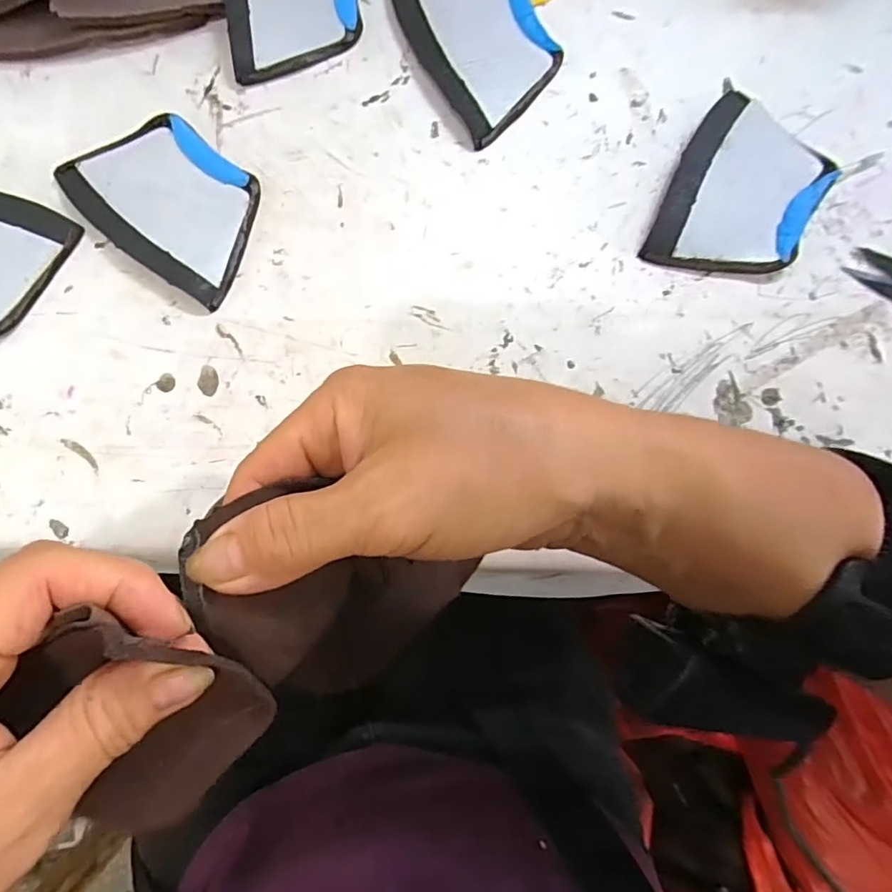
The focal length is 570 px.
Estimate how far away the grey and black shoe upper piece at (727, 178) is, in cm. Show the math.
Edges: (753, 98), (663, 267)
True size ≈ 9.9 cm
Apparent size = sqrt((753 - 663)^2 + (267 - 98)^2) = 191 px
Depth = focal length * true size / apparent size = 570 * 9.9 / 191 = 29.5 cm
